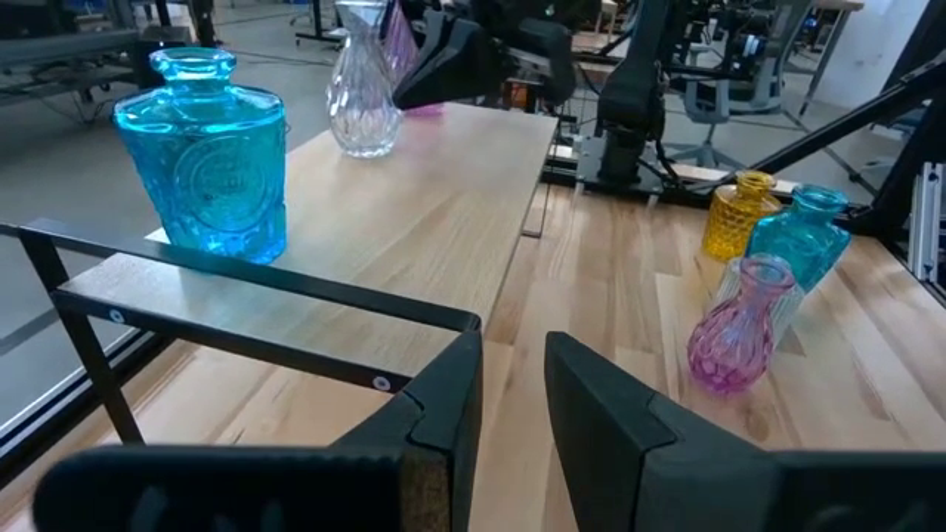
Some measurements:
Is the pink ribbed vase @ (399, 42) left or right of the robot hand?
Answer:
left
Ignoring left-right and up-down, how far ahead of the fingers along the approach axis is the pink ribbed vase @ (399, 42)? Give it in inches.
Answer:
15.4 in
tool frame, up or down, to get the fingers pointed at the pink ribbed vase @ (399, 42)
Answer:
up
